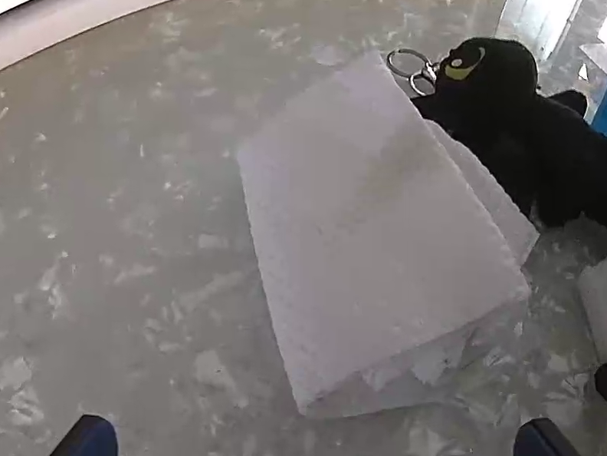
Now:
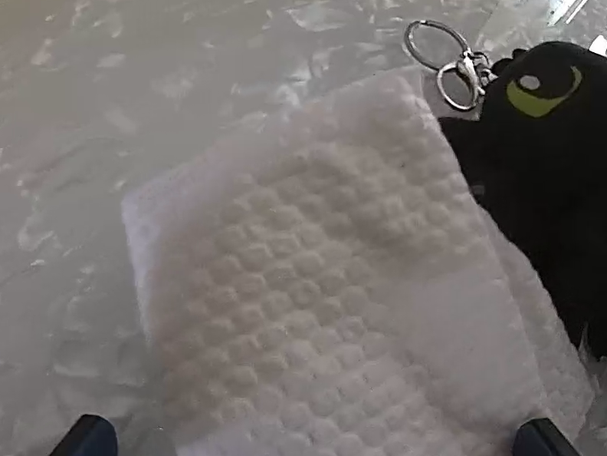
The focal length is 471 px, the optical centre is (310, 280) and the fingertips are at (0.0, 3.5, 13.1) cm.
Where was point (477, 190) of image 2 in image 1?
[431, 122]
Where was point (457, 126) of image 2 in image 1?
[420, 99]
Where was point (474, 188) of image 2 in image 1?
[428, 120]
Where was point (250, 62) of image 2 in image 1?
[268, 93]
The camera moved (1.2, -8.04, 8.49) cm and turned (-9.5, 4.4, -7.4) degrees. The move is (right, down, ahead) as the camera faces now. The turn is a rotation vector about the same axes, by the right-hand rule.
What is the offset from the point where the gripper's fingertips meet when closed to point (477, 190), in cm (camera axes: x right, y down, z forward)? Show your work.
Same point in image 1: (431, 122)
Lens distortion: too large to triangulate
Depth by eye ≈ 13.6 cm
Right of the camera ≈ 5.1 cm
Down from the camera ≈ -2.7 cm
Offset = (right, down, depth) - fingertips = (5.1, -2.7, 13.6) - (0.0, 3.5, 13.1) = (5.1, -6.2, 0.5) cm
Between the fingers? no
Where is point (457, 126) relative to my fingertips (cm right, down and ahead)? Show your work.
Same point in image 1: (420, 99)
Lens distortion: too large to triangulate
Depth by eye ≈ 13.8 cm
Right of the camera ≈ 4.6 cm
Down from the camera ≈ -4.9 cm
Offset = (right, down, depth) - fingertips = (4.6, -4.9, 13.8) - (0.0, 3.5, 13.1) = (4.6, -8.4, 0.7) cm
Between the fingers? no
